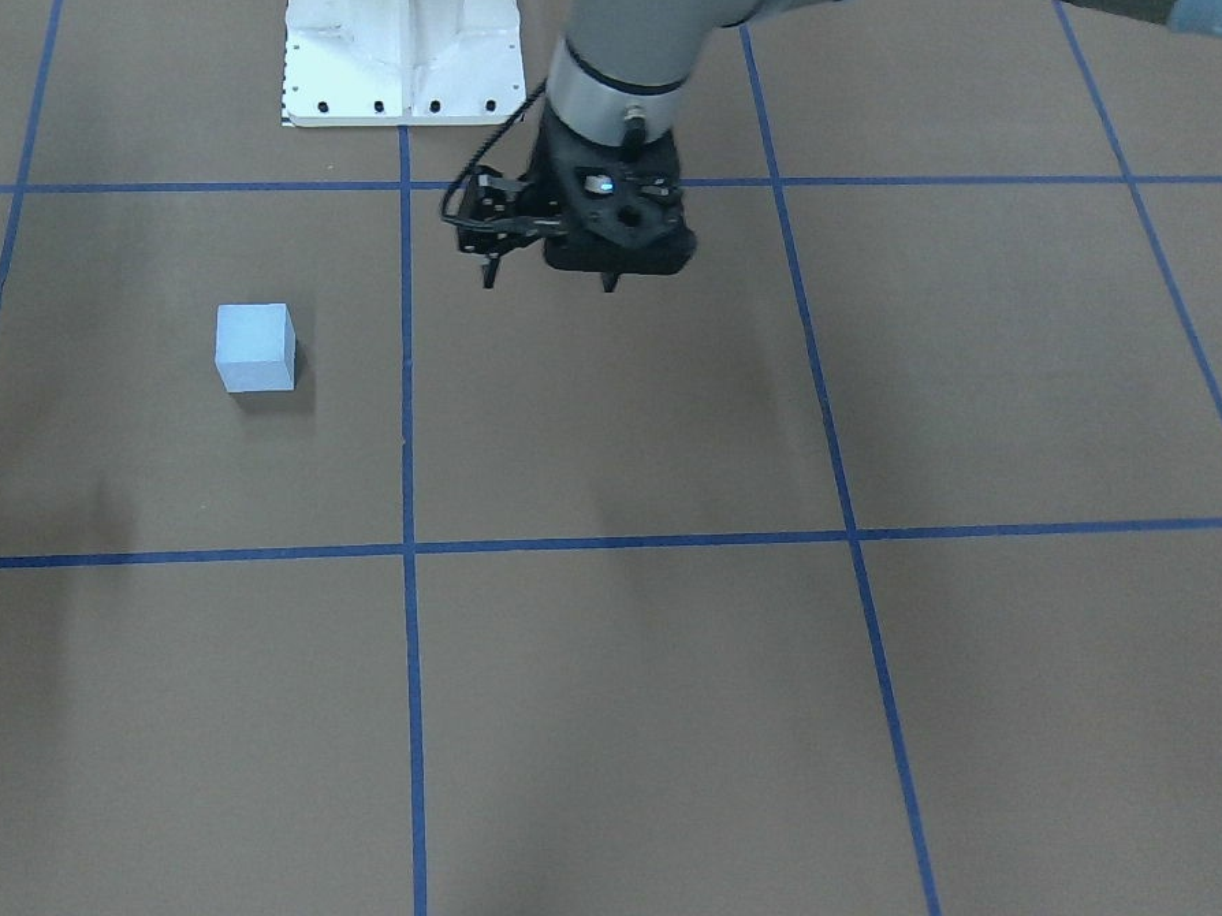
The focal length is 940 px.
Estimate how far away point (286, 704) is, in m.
0.774
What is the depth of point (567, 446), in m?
0.882
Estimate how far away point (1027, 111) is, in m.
1.081
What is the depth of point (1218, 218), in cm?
103.2
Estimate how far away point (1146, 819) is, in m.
0.768
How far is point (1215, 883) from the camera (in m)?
0.752
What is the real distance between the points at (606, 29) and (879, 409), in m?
0.573
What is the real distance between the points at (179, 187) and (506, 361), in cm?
39.1
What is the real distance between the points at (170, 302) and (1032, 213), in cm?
91.4
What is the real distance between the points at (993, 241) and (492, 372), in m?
0.564
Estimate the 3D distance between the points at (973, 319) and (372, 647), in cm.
68.7
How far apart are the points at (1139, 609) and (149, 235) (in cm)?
99.8
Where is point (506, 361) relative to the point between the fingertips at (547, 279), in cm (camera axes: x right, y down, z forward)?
-2.4, 4.6, 20.8
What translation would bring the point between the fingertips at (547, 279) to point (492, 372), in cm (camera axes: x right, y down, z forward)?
-3.7, 5.7, 20.4
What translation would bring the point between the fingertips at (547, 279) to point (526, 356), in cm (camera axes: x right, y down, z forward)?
-0.4, 4.0, 21.4
